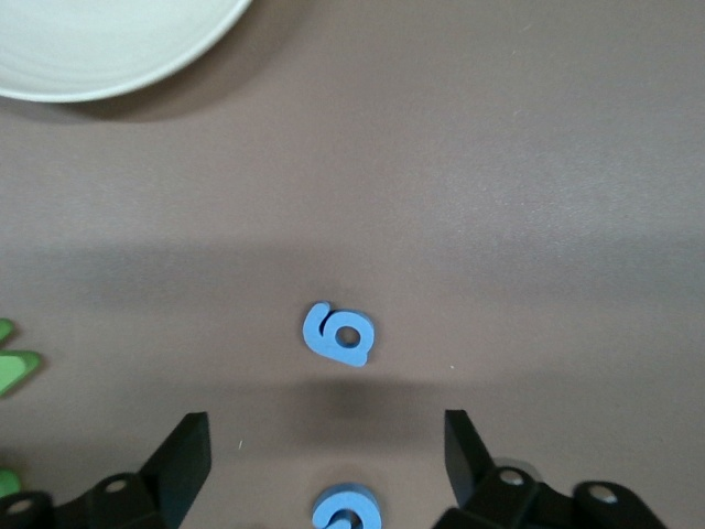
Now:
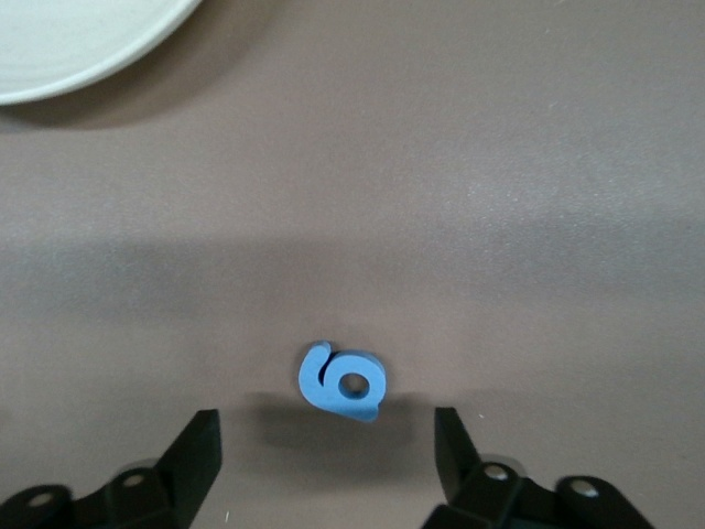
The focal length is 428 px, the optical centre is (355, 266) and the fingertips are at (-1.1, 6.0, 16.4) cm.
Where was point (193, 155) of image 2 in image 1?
[222, 146]
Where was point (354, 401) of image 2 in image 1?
[347, 349]
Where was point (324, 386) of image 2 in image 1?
[324, 336]
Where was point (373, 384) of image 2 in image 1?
[364, 336]
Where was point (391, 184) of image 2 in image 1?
[383, 173]
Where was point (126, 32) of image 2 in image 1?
[173, 45]
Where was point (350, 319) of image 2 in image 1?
[347, 283]
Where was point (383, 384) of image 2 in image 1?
[372, 336]
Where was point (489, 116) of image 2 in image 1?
[465, 120]
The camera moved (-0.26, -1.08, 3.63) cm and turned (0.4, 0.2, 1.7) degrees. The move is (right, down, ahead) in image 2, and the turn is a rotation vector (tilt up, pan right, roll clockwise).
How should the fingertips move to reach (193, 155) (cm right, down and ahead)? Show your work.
Same point in image 1: (222, 146)
Lens distortion: small
Without the rotation = (222, 146) rotated by (-0.4, -0.2, -1.7) degrees = (217, 153)
Disparity in x = 217 - 193 = 24 px
Pixels from centre = 217 - 355 = -138 px
Depth = (focal length × move right - pixels from centre × move ahead) / disparity = (428 × (-0.26) - (-138) × 3.63) / 24 = (-111.28 - (-500.94)) / 24 = 389.66 / 24 = 16.2 cm
Right of the camera = (x - centre x) × depth / focal length = (193 - 355) × 16.2 / 428 = -6.1 cm
Down from the camera = (y - centre y) × depth / focal length = (155 - 266) × 16.2 / 428 = -4.2 cm
From the fingertips = (right, down, depth) - fingertips = (-6.1, -4.2, 16.2) - (-1.1, 6.0, 16.4) = (-5.0, -10.2, -0.2) cm
Between the fingers? no
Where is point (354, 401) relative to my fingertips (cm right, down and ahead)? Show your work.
Same point in image 1: (347, 349)
Lens distortion: small
Without the rotation = (347, 349) rotated by (-0.4, -0.2, -1.7) degrees = (348, 352)
Disparity in y = 352 - 401 = -49 px
Pixels from centre = 352 - 266 = 86 px
Depth = (focal length × move down - pixels from centre × move ahead) / disparity = (428 × (-1.08) - 86 × 3.63) / (-49) = (-462.24 - 312.18) / (-49) = -774.42 / (-49) = 15.8 cm
Right of the camera = (x - centre x) × depth / focal length = (354 - 355) × 15.8 / 428 = 0.0 cm
Down from the camera = (y - centre y) × depth / focal length = (401 - 266) × 15.8 / 428 = 5.0 cm
From the fingertips = (right, down, depth) - fingertips = (0.0, 5.0, 15.8) - (-1.1, 6.0, 16.4) = (1.1, -1.0, -0.6) cm
Between the fingers? maybe
